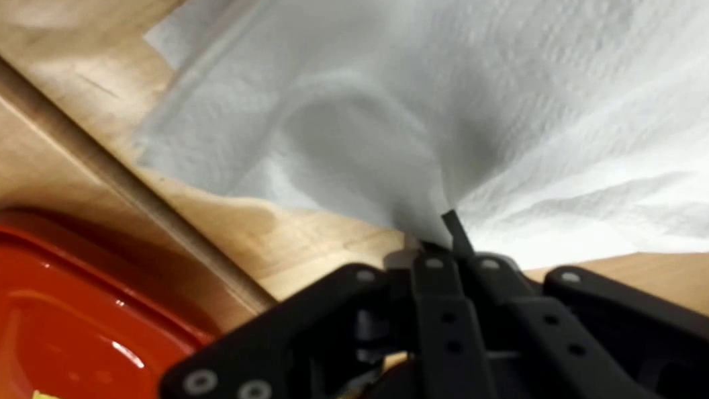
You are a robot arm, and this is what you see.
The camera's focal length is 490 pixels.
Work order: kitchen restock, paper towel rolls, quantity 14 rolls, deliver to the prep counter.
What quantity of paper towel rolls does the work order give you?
14 rolls

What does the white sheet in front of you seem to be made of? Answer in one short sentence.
It seems to be made of soft, textured paper, like a paper towel.

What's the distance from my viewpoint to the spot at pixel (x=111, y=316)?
0.175 m

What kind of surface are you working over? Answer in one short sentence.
You are working over a light brown wooden surface.

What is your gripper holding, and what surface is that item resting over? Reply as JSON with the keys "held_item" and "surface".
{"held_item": "white paper towel", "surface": "wooden surface"}

